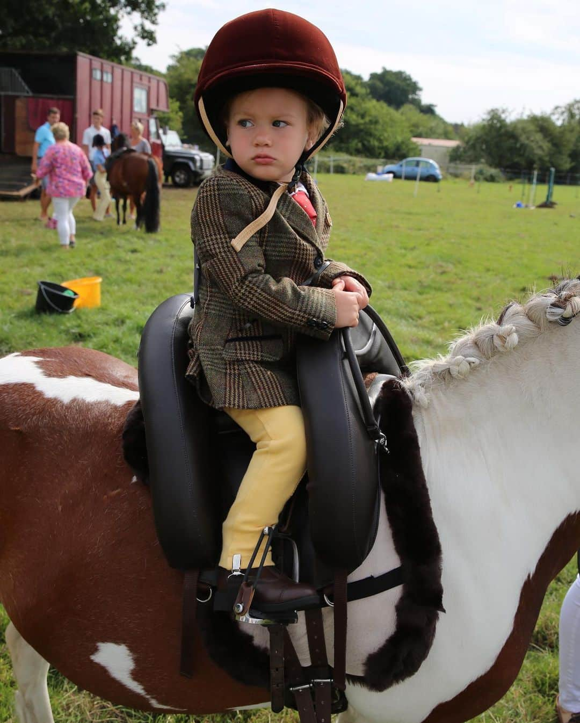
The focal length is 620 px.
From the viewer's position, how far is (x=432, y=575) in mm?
1753

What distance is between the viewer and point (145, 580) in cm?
194

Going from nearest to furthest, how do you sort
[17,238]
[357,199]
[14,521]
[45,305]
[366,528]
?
[366,528], [14,521], [45,305], [17,238], [357,199]

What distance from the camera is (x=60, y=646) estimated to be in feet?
6.72

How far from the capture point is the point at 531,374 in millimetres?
1831

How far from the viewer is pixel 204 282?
6.07 feet

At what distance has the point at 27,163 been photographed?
18.1 meters

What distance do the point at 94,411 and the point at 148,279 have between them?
7113 mm

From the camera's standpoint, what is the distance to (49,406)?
2.22 meters

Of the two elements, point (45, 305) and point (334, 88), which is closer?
point (334, 88)

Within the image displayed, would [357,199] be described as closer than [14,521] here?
No

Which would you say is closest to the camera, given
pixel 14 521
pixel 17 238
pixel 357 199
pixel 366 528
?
pixel 366 528

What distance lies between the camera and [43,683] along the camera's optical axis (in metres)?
2.64

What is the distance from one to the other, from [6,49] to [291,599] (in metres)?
23.0

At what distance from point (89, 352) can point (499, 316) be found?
1.77 m

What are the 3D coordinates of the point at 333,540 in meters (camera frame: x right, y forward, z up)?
(0.12, 1.71, -0.49)

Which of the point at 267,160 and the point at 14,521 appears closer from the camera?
the point at 267,160

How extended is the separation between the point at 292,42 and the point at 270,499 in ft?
4.20

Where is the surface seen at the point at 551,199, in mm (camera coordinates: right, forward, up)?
(12187, 28734, 7578)

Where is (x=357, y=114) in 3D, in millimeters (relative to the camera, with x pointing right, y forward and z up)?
(6127, 56000, 22483)

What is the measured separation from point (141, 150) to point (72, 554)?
12.8 m

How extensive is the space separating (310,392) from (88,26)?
29.7m

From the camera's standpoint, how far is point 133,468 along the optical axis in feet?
6.56
